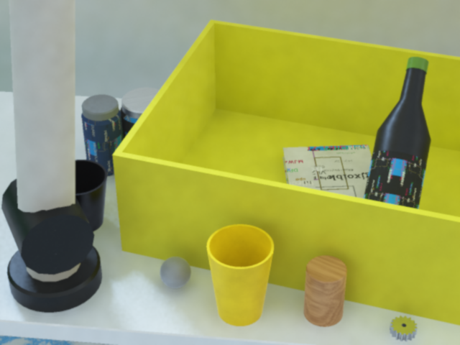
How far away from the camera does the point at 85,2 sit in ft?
5.65

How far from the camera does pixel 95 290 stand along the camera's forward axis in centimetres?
126.8

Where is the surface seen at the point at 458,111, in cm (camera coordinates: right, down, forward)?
(36.3, -9.7, 148.8)

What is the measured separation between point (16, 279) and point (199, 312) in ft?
0.81

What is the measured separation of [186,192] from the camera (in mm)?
1239

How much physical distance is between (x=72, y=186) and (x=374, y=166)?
0.41 metres

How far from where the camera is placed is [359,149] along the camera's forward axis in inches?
59.13

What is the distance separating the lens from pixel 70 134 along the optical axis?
1.13 meters

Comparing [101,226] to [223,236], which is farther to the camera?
[101,226]

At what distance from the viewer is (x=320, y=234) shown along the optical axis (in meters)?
1.21

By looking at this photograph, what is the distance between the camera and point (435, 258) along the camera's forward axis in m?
1.17

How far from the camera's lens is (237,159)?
1.51 metres

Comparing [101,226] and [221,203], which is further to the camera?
[101,226]

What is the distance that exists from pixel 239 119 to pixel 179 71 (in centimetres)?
22.5

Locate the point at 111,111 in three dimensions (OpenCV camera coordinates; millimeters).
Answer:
(-179, -92, 1417)

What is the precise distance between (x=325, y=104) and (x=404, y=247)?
17.31 inches

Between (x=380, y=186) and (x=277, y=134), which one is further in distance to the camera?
(x=277, y=134)
